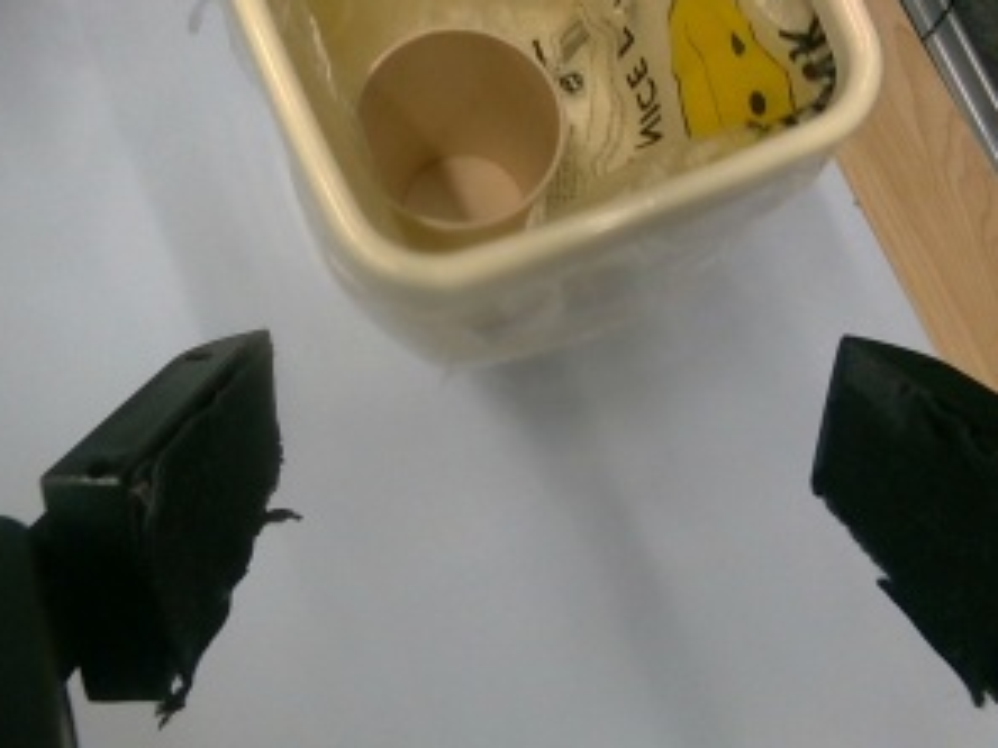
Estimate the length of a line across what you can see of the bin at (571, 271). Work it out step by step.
True span ~ 14.3 cm
Opposite edges: (288, 151), (834, 151)
Span in the image = 834 - 288 = 546 px
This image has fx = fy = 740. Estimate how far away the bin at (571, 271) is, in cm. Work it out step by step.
Distance = focal length * true span / span in the image = 740 * 14.3 / 546 = 19.4 cm
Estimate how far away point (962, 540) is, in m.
0.072
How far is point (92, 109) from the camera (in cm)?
32.2
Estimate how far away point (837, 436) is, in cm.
9.0
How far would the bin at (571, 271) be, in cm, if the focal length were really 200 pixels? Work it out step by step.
Distance = focal length * true span / span in the image = 200 * 14.3 / 546 = 5.2 cm
